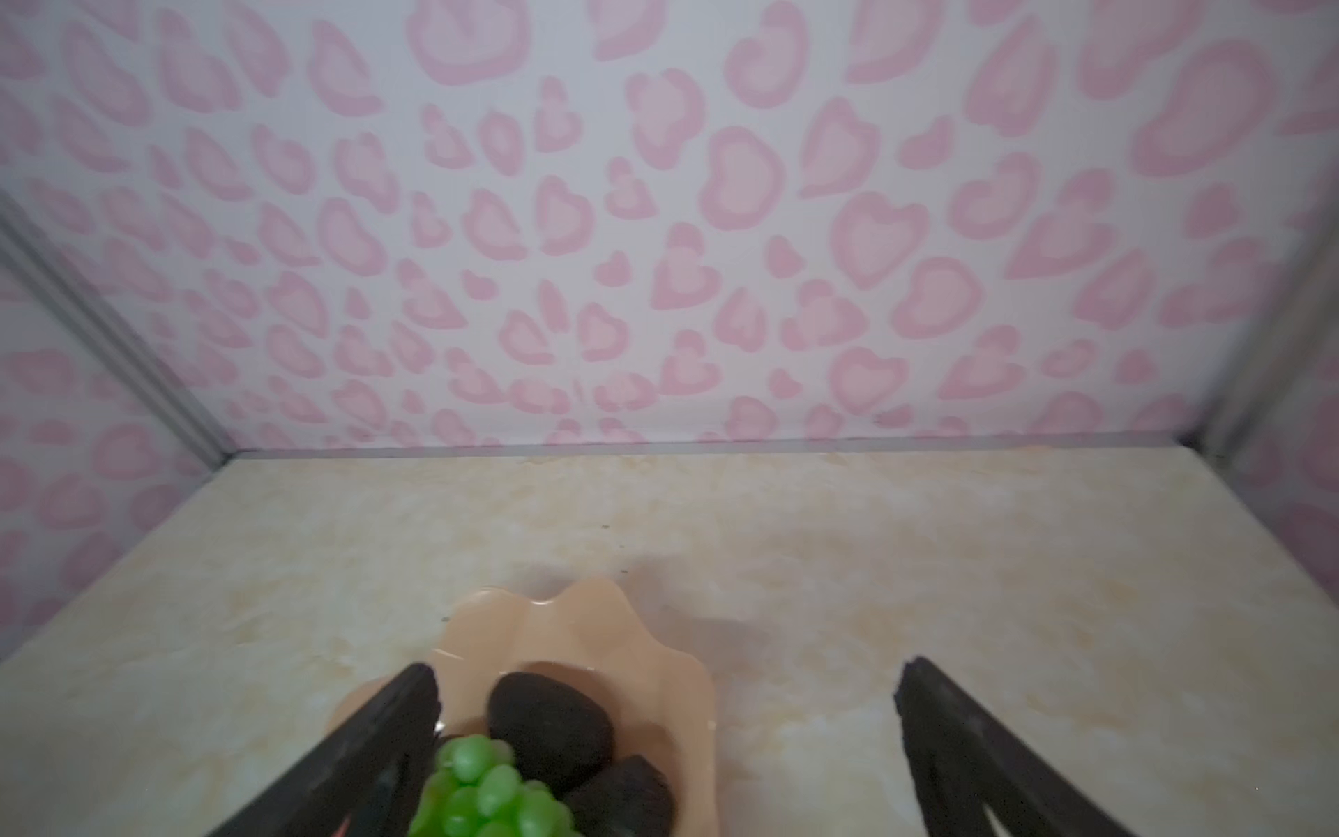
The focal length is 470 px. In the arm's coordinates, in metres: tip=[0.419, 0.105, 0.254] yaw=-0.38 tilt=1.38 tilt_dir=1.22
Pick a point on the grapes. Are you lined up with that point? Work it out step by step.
Grapes: at (492, 794)
Going straight down, the gripper lands: below the picture
Offset right in the picture ≈ -0.114 m
Offset up in the picture ≈ 0.031 m
Picture right, in the arm's axes = (cos(yaw), sin(yaw)) = (cos(-0.38), sin(-0.38)) = (0.929, -0.371)
Picture up, in the arm's axes = (-sin(yaw), cos(yaw)) = (0.371, 0.929)
Move = offset right × picture right + offset up × picture up = -0.114 × (0.929, -0.371) + 0.031 × (0.371, 0.929) = (-0.094, 0.071) m
Target = tip + move = (0.419, 0.105) + (-0.094, 0.071) = (0.325, 0.176) m
Distance to move = √((-0.094)² + 0.071²) = 0.118 m
Lined up (within 0.02 m)? 0.118 ≥ 0.02, so no
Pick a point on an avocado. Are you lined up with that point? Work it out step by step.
Avocado: at (546, 725)
Going straight down, the gripper lands: below the picture
Offset right in the picture ≈ -0.108 m
Offset up in the picture ≈ 0.074 m
Picture right, in the arm's axes = (cos(yaw), sin(yaw)) = (cos(-0.38), sin(-0.38)) = (0.929, -0.371)
Picture up, in the arm's axes = (-sin(yaw), cos(yaw)) = (0.371, 0.929)
Move = offset right × picture right + offset up × picture up = -0.108 × (0.929, -0.371) + 0.074 × (0.371, 0.929) = (-0.073, 0.109) m
Target = tip + move = (0.419, 0.105) + (-0.073, 0.109) = (0.346, 0.214) m
Distance to move = √((-0.073)² + 0.109²) = 0.131 m
Lined up (within 0.02 m)? 0.131 ≥ 0.02, so no
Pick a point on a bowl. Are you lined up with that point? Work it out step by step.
Bowl: at (579, 622)
Going straight down, the gripper lands: below the picture
Offset right in the picture ≈ -0.096 m
Offset up in the picture ≈ 0.136 m
Picture right, in the arm's axes = (cos(yaw), sin(yaw)) = (cos(-0.38), sin(-0.38)) = (0.929, -0.371)
Picture up, in the arm's axes = (-sin(yaw), cos(yaw)) = (0.371, 0.929)
Move = offset right × picture right + offset up × picture up = -0.096 × (0.929, -0.371) + 0.136 × (0.371, 0.929) = (-0.039, 0.162) m
Target = tip + move = (0.419, 0.105) + (-0.039, 0.162) = (0.380, 0.267) m
Distance to move = √((-0.039)² + 0.162²) = 0.167 m
Lined up (within 0.02 m)? 0.167 ≥ 0.02, so no
